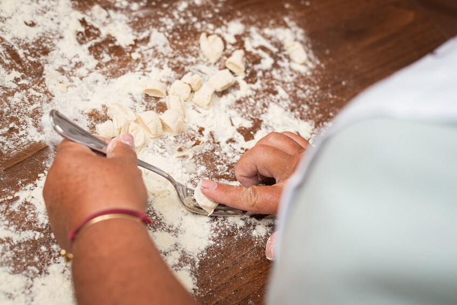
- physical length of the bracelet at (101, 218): 2.6 inches
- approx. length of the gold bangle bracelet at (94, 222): 2.3 inches
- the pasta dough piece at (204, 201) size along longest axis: 1.1 inches
